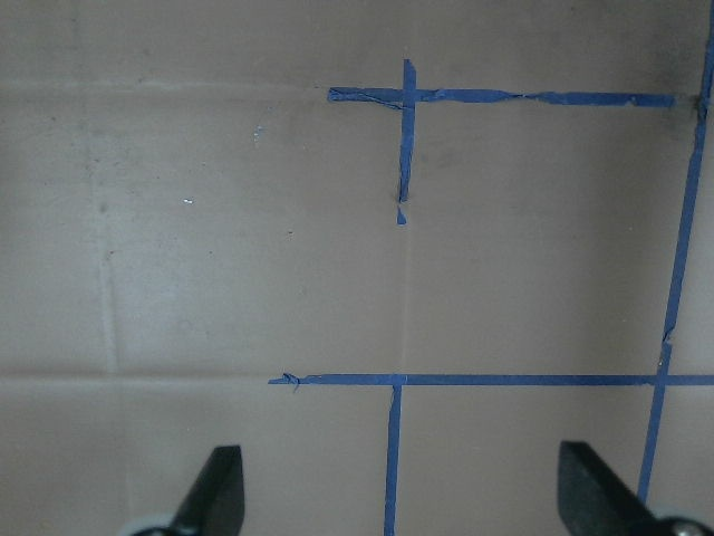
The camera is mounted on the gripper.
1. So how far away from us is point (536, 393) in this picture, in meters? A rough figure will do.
Looks like 0.47 meters.
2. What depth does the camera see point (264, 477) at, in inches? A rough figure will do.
Roughly 19 inches.
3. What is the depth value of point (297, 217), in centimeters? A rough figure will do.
About 43 centimeters.
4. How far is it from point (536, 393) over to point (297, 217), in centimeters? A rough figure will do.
Approximately 26 centimeters.
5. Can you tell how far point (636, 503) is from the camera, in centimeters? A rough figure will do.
11 centimeters or so.
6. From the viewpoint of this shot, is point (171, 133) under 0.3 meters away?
no
